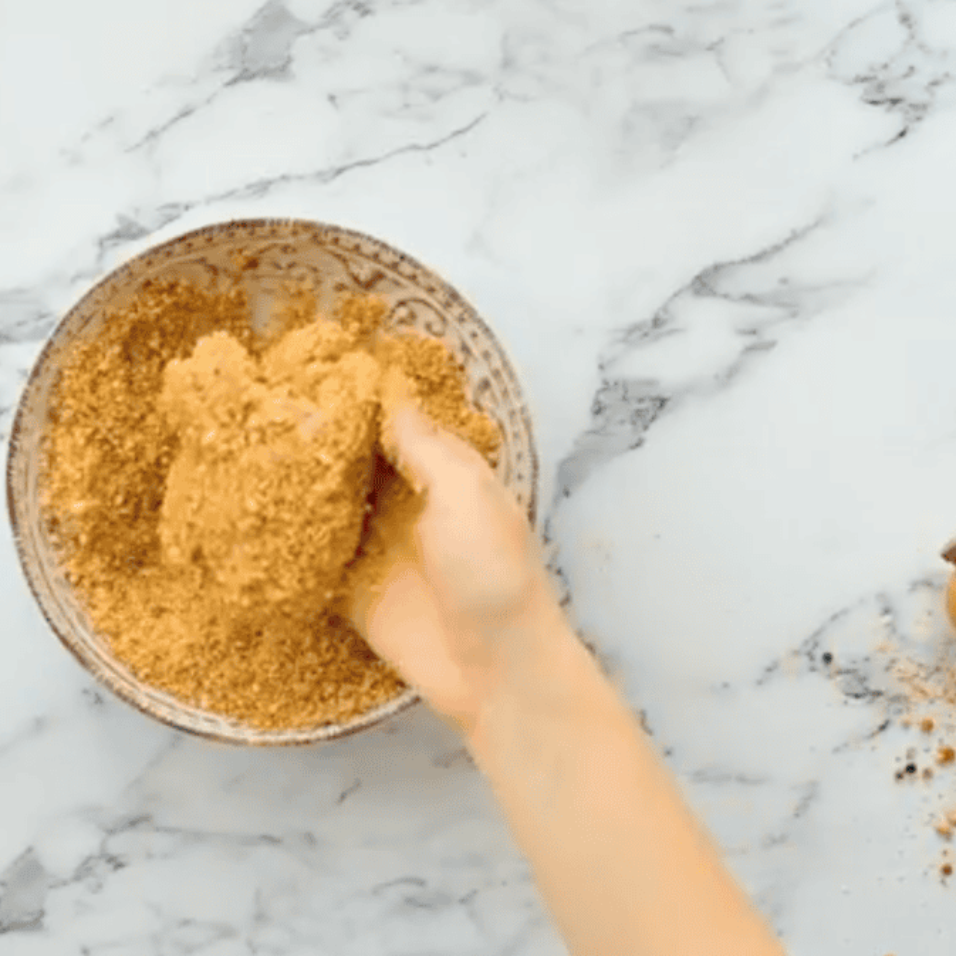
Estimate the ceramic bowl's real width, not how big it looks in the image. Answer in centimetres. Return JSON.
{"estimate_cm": 17.4}
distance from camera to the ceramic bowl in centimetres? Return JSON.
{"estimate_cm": 75.9}
